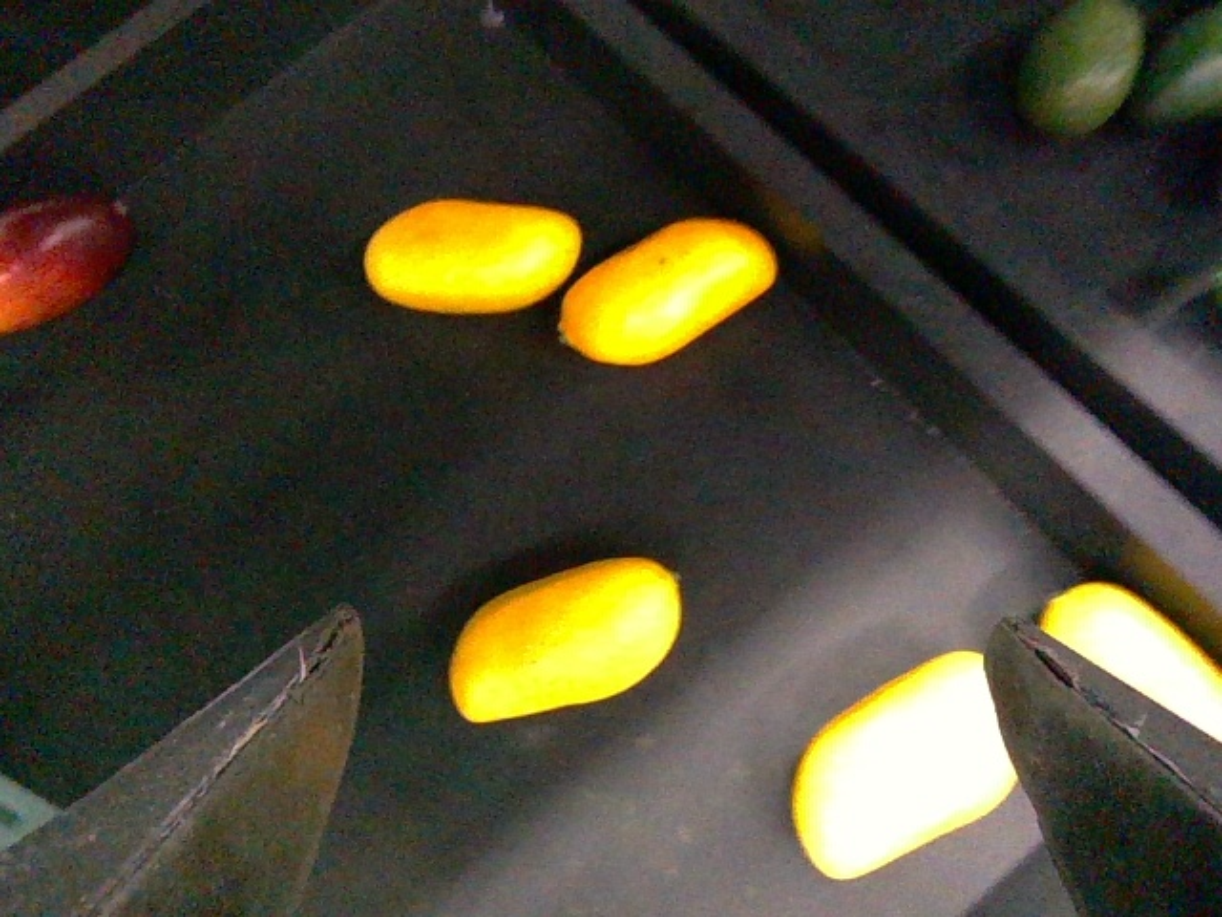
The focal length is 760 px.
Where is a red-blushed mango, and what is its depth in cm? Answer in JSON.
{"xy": [60, 258], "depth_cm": 43.5}
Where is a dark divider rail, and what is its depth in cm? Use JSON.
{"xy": [917, 323], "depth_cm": 34.8}
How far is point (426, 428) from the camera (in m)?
0.424
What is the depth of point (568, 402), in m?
0.421
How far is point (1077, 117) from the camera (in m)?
0.411
